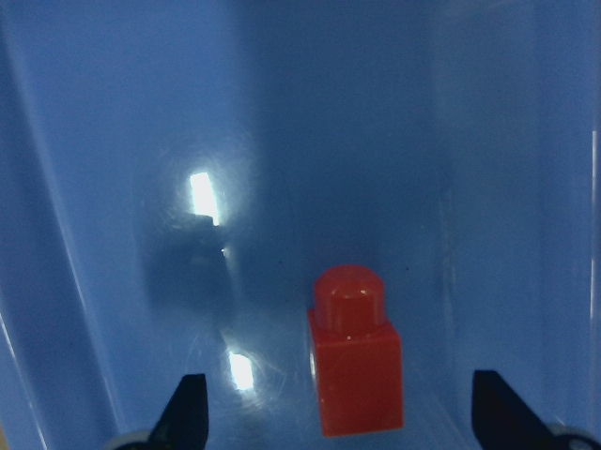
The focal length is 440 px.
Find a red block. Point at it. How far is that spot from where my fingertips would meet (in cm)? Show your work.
Where the fingertips would meet: pixel (336, 382), depth ≈ 16.0 cm
Red block: pixel (355, 339), depth ≈ 15.9 cm
Ahead = object depth − fingertip depth = 15.9 − 16.0 = -0.1 cm
Right of the fingertips ≈ 0.7 cm
Down from the fingertips ≈ -1.6 cm
Total distance = √(ahead² + right² + down²) = √((-0.1)² + 0.7² + (-1.6)²) = 1.7 cm
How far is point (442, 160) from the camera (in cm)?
17.5
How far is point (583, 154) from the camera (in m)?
0.180
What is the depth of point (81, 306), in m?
0.171
